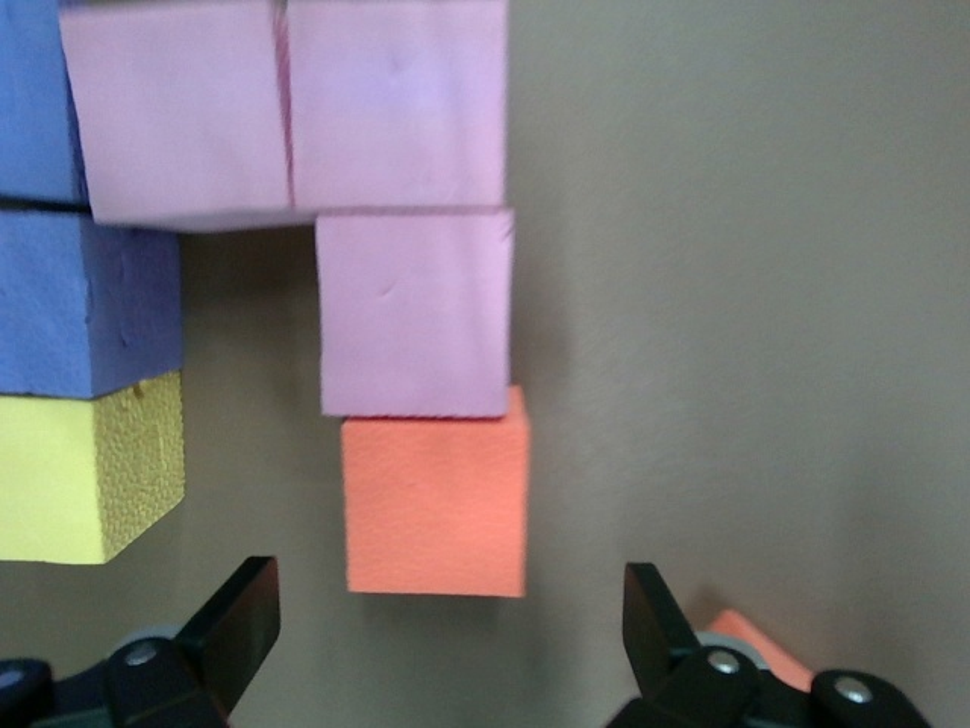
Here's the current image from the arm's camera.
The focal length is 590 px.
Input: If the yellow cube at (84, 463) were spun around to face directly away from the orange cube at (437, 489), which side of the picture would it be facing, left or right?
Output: Left.
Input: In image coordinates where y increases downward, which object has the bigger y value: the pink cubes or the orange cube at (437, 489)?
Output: The orange cube.
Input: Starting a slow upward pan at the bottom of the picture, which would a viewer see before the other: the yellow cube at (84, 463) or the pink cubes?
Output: The yellow cube.
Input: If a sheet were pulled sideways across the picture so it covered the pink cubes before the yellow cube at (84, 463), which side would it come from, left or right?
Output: Right.
